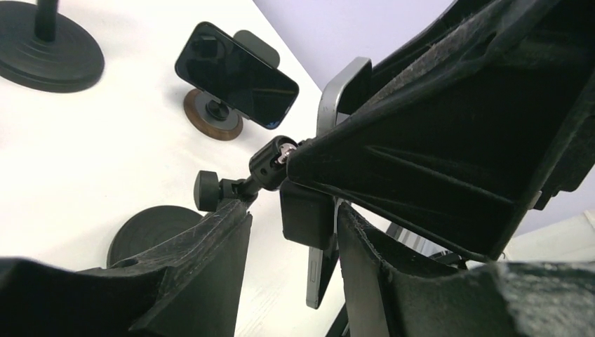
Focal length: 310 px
Which of the gripper's sides, left or right, faces away from the black phone from the wrist camera's view?
(1) left
(2) right
2
If this photo were printed as a transparency, would the black base plate at pixel (162,221) appear on the left or right when viewed face-up?
(1) left
(2) right
1
Which way should a virtual pan shift the view, left or right, so that the low stand at pixel (52,62) drifts toward the edge?
(1) left
(2) right
2
